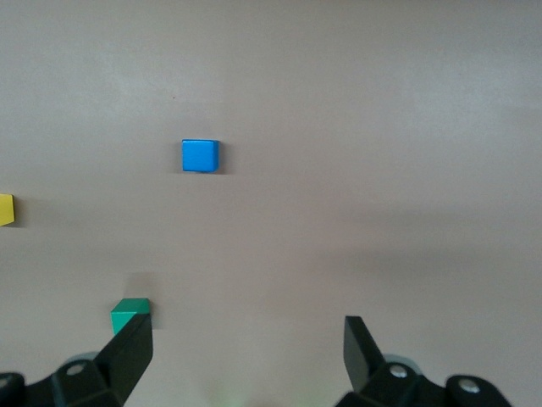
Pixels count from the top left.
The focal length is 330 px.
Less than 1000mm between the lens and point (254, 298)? yes
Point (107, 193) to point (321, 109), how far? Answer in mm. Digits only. 398
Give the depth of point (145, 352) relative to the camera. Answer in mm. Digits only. 148
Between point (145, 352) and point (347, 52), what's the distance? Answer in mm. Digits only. 522
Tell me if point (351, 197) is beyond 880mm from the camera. no
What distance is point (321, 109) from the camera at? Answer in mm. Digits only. 545
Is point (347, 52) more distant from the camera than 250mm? yes
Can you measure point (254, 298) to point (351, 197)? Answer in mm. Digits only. 260
